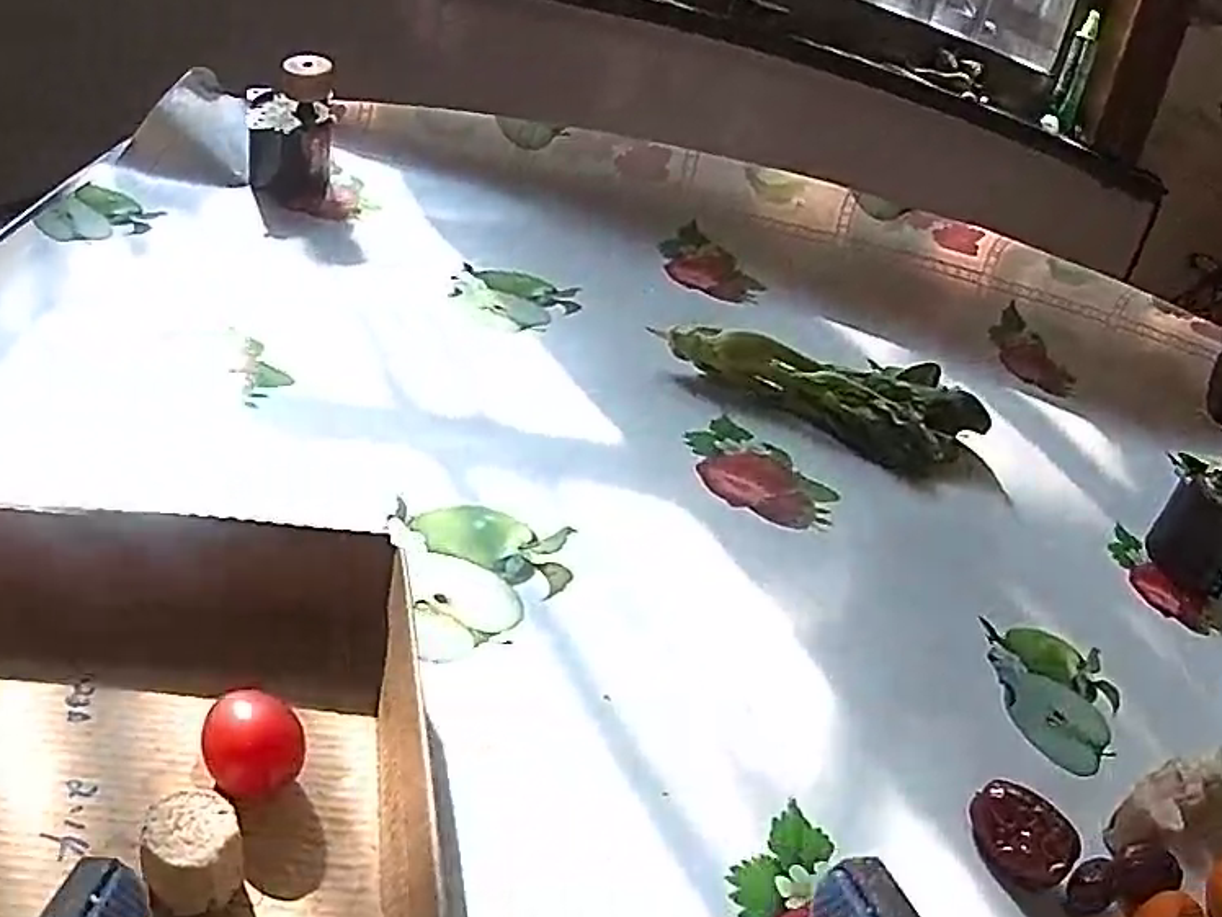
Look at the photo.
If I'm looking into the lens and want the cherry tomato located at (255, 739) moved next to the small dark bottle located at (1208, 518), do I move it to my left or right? Left
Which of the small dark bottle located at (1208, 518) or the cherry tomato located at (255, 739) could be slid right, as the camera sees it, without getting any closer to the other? The small dark bottle
